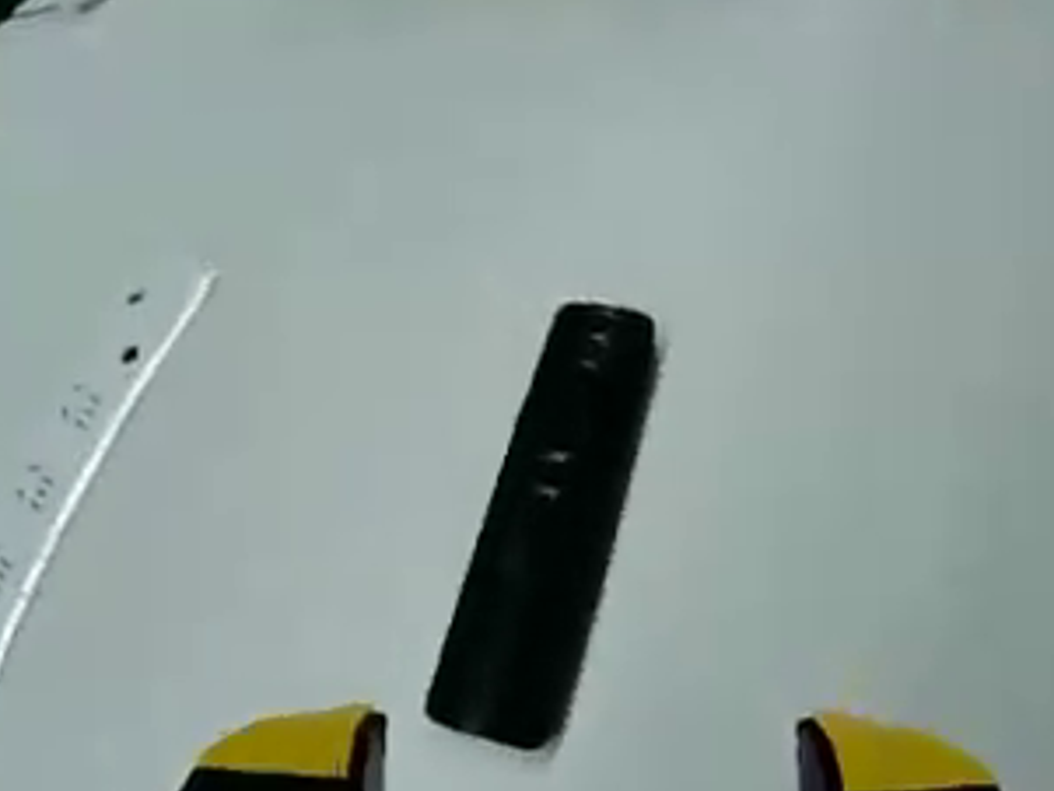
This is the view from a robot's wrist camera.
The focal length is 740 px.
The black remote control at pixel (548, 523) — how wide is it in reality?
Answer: Probably around 4 cm.
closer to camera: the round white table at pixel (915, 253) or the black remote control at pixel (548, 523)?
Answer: The black remote control is in front.
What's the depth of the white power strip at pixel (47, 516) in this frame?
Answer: That's 25 cm.
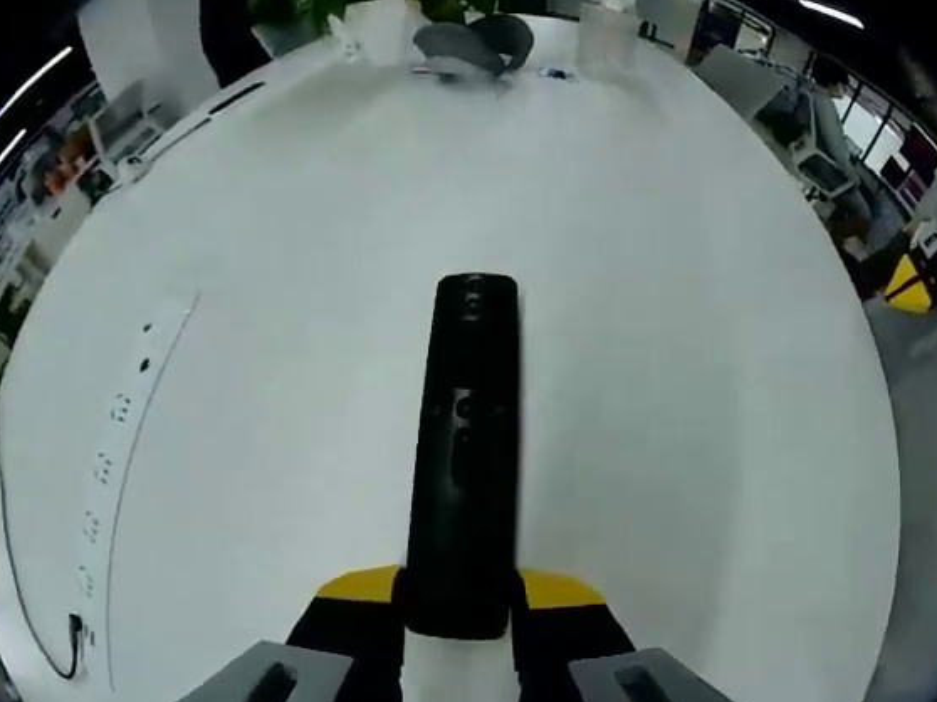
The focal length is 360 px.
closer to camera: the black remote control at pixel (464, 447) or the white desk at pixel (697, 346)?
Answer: The black remote control is in front.
